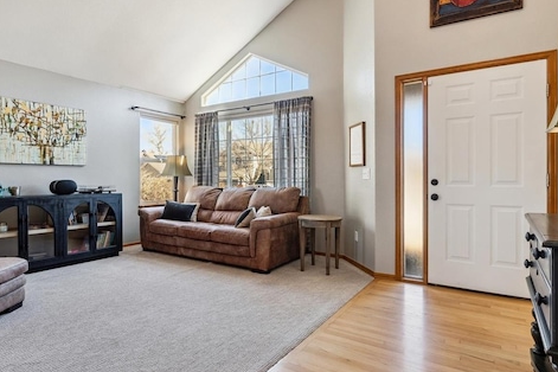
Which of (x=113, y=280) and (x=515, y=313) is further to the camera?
(x=113, y=280)

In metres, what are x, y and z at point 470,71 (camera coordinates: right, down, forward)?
(1.76, -1.05, 3.18)

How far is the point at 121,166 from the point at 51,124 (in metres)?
1.14

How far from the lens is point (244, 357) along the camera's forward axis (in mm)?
1982

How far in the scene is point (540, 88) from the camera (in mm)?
2938

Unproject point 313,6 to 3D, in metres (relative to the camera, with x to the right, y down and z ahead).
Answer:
(0.48, -2.55, 4.86)

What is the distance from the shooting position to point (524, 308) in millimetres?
2789

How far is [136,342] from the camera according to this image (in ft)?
7.02

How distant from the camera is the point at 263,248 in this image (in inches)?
148

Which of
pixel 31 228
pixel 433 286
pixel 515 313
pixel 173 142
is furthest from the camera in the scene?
pixel 173 142

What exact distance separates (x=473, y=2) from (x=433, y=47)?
18.8 inches

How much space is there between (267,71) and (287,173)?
1.69m

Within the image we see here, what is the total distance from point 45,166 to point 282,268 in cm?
335

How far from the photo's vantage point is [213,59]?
5.52m

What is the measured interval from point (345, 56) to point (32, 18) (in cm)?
365

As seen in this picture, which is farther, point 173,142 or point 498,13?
point 173,142

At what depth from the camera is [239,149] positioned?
5630mm

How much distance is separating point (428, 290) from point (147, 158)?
4.70 meters

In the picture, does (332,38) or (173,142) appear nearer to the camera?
(332,38)

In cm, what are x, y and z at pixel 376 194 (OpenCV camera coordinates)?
(102, 10, 361)

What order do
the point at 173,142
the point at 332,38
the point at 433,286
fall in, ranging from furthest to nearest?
1. the point at 173,142
2. the point at 332,38
3. the point at 433,286

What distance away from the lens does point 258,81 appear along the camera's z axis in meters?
5.42

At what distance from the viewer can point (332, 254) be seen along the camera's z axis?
15.3 ft
